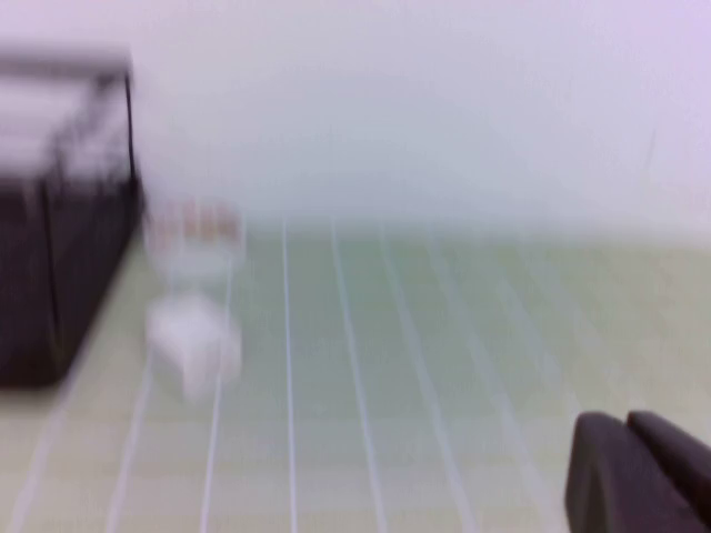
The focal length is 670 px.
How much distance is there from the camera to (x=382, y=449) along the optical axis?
41.2cm

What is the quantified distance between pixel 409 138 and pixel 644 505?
58.8 cm

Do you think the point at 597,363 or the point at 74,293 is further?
the point at 597,363

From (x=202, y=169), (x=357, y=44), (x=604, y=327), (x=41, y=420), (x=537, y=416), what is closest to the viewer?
(x=41, y=420)

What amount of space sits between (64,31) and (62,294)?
0.273 meters

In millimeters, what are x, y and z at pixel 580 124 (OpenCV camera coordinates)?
(219, -151, 655)

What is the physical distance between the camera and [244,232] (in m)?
0.622

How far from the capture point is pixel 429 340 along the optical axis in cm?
51.5

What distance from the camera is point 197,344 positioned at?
1.446 ft

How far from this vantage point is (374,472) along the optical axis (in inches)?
15.56

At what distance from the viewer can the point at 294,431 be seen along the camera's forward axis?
1.372 feet

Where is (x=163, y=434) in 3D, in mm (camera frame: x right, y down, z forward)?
(-114, 92, 407)

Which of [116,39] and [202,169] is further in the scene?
[202,169]

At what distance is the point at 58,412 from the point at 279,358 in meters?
0.145

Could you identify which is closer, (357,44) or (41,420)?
(41,420)

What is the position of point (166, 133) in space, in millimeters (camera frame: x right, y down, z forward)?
(-175, -138, 633)

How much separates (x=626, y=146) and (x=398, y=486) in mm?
449

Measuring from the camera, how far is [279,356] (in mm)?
482

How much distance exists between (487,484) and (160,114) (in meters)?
0.438

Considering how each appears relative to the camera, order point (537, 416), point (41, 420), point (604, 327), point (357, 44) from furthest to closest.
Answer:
1. point (357, 44)
2. point (604, 327)
3. point (537, 416)
4. point (41, 420)

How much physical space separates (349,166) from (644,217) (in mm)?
316

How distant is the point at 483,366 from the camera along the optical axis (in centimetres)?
49.2

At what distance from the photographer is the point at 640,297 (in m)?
0.604
